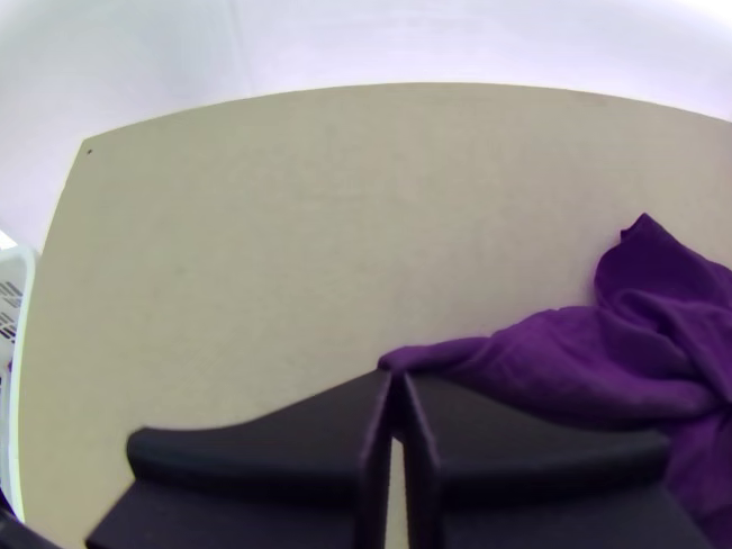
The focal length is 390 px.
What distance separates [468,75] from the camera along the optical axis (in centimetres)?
39.9

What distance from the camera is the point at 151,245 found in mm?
288

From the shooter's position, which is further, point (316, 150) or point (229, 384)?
point (316, 150)

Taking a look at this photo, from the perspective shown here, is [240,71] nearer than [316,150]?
No

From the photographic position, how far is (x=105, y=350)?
25.2 cm

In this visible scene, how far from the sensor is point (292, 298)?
26.5 centimetres

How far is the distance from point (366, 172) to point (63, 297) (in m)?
0.296

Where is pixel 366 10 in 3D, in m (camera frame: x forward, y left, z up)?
(0.329, 0.005, 0.267)

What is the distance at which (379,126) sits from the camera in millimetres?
331

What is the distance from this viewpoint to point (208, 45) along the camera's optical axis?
0.339 metres

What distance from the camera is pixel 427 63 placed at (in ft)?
1.269

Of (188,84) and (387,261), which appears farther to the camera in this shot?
(188,84)

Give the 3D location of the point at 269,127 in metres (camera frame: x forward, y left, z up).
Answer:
(0.336, 0.092, 0.136)

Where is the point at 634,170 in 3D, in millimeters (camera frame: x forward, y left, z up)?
(309, -265, 105)

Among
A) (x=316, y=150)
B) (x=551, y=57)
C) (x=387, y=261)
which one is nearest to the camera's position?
(x=387, y=261)

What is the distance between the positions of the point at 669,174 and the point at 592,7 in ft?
0.686

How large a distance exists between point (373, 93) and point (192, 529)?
0.378 metres

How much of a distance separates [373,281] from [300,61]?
0.274 m

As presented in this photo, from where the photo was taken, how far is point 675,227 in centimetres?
28.1

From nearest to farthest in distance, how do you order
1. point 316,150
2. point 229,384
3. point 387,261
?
point 229,384, point 387,261, point 316,150

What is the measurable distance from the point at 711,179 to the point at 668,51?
19.0cm

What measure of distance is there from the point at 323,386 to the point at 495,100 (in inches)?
12.25

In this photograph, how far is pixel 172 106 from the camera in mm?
400
